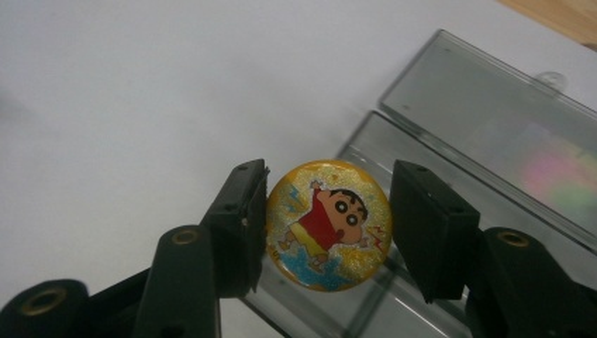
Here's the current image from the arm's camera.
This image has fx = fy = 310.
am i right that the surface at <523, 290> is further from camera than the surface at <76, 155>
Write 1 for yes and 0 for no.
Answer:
0
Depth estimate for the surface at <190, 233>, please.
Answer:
Approximately 6.9 cm
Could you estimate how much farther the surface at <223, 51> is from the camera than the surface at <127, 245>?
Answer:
Approximately 5.0 cm
